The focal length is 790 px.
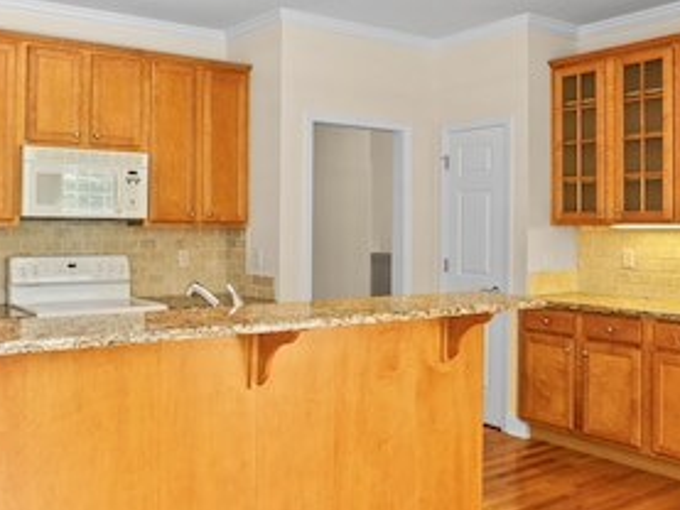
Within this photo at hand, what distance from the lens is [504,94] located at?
205 inches

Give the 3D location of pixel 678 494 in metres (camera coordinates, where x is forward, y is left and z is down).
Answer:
(4.20, -1.72, 1.23)

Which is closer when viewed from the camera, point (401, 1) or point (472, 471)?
point (472, 471)

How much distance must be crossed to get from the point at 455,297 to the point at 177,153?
2259 mm

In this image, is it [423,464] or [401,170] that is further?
[401,170]

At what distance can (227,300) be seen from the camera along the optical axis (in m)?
5.17

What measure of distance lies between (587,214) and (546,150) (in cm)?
50

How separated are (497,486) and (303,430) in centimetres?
175

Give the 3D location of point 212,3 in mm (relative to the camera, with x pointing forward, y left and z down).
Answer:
(4659, 761, -1480)

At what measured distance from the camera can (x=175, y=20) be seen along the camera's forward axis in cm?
503

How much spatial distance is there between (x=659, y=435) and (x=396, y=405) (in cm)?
195

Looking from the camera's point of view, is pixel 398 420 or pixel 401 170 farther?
pixel 401 170

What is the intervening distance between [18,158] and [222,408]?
7.75 feet

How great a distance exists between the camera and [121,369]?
237cm

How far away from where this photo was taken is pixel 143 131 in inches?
184

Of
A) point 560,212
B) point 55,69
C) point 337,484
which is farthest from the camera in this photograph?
point 560,212

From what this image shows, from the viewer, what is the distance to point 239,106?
5.08m

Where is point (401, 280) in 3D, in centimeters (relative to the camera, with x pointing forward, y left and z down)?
(560, -41, 18)

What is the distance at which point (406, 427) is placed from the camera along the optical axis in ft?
10.4

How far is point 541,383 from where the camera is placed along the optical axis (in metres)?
4.98

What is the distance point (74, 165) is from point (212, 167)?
916mm

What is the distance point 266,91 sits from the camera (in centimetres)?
499

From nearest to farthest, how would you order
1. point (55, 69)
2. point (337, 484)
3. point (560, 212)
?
1. point (337, 484)
2. point (55, 69)
3. point (560, 212)
